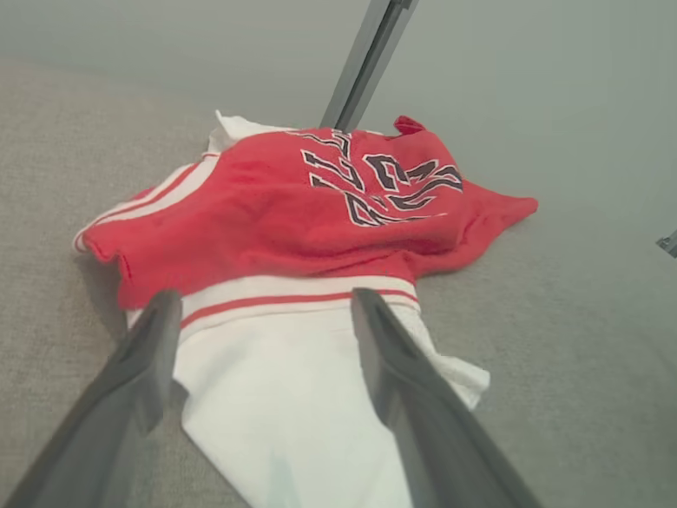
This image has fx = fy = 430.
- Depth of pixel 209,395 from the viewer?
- 15.3cm.
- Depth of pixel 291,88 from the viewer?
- 67.3cm.
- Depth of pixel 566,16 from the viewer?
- 73.4cm.
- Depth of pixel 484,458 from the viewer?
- 6.4cm.
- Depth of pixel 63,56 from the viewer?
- 53.5cm.
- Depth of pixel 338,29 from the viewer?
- 64.1cm.
